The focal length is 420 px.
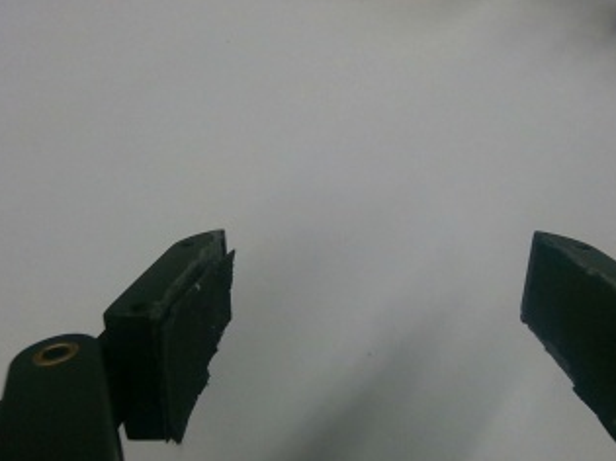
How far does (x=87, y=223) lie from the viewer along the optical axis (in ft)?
0.614

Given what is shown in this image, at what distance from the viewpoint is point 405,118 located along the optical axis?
230 mm

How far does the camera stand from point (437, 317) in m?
0.162

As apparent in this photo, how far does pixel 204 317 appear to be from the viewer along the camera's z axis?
0.085 metres

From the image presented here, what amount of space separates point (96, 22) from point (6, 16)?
0.057 meters

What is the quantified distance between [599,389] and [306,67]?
0.231 meters

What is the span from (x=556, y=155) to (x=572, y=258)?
0.165 meters

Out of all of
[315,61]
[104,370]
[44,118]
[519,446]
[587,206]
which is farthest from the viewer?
[315,61]

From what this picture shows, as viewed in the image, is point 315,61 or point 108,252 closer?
point 108,252

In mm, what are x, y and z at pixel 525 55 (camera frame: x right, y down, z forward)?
(144, -116, 269)

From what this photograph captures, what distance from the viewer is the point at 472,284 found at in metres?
0.170

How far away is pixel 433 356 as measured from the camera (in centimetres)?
15.2

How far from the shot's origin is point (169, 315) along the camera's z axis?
71 millimetres

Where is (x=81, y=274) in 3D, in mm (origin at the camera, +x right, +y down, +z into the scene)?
(-88, 17, 172)

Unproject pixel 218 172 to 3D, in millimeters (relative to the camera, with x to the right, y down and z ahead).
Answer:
(-42, -27, 205)

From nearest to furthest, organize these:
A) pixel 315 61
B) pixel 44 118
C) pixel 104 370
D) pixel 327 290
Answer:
1. pixel 104 370
2. pixel 327 290
3. pixel 44 118
4. pixel 315 61

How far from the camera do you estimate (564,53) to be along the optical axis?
0.272 metres

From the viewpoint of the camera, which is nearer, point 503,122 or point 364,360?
point 364,360

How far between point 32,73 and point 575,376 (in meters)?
0.294

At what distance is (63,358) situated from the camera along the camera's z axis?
2.64 inches

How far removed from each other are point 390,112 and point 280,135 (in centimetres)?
6.3

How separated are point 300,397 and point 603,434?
104 millimetres

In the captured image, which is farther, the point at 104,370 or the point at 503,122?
the point at 503,122
